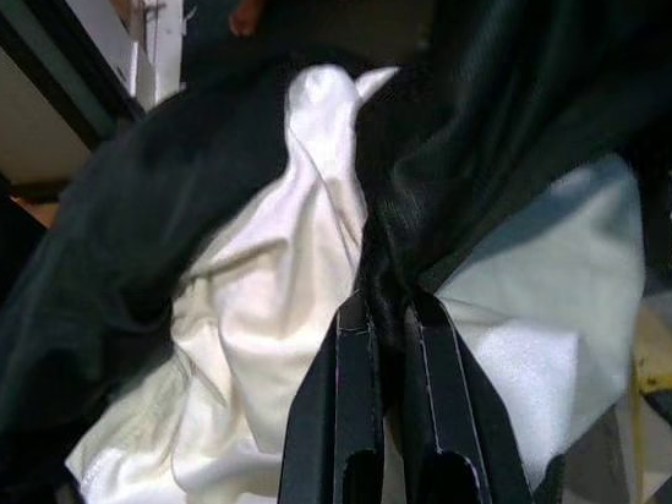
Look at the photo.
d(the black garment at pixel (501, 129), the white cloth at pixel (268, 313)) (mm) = 99
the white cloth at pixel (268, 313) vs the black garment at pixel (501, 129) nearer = black garment
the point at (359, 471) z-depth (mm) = 69
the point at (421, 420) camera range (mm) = 74
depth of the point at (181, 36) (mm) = 1161
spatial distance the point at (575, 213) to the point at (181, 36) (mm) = 1218
